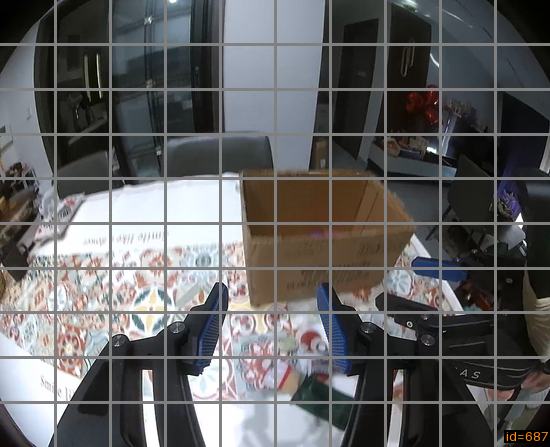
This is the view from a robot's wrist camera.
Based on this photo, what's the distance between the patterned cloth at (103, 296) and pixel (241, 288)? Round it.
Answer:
28 centimetres
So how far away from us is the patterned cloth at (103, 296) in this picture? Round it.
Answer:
30 centimetres
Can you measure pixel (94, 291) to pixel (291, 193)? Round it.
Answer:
43 centimetres
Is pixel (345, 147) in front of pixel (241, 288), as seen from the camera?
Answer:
no
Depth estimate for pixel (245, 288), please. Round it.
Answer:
34 centimetres
